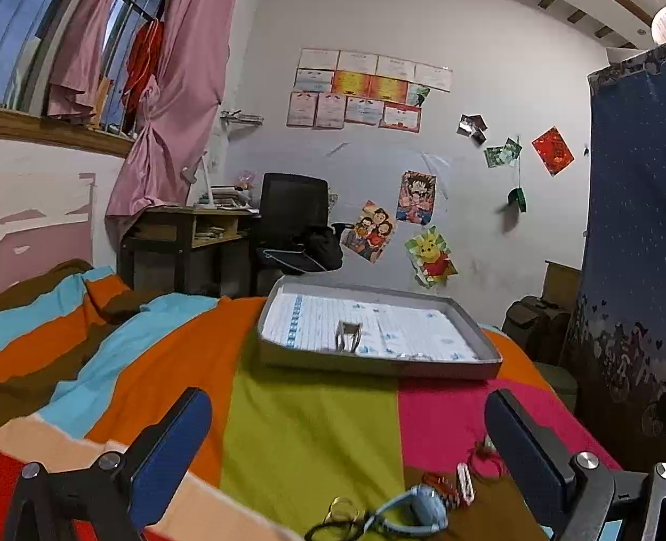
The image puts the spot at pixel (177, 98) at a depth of 1.35 m.
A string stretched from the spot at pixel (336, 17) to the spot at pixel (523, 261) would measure 2.44 m.
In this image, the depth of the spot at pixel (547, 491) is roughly 0.05 m.
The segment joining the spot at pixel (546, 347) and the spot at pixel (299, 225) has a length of 1.53 m.
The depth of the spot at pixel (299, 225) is 2.01 m.
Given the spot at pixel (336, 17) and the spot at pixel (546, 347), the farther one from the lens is the spot at pixel (336, 17).
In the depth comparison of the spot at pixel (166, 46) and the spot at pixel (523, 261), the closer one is the spot at pixel (166, 46).
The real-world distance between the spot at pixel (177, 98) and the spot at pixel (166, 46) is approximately 0.30 m.
